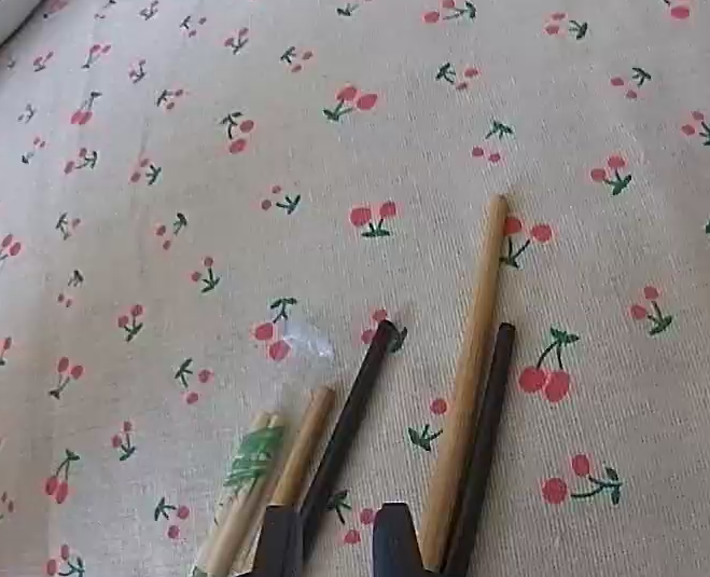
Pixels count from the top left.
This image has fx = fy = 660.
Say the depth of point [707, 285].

approximately 14.2 cm

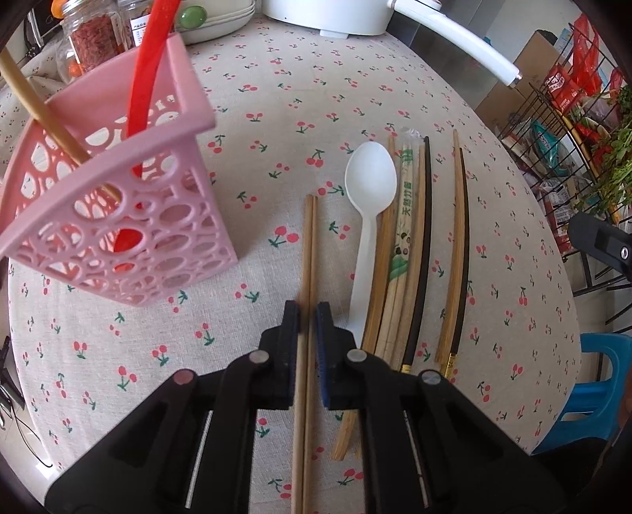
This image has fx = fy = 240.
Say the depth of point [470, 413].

approximately 4.5 cm

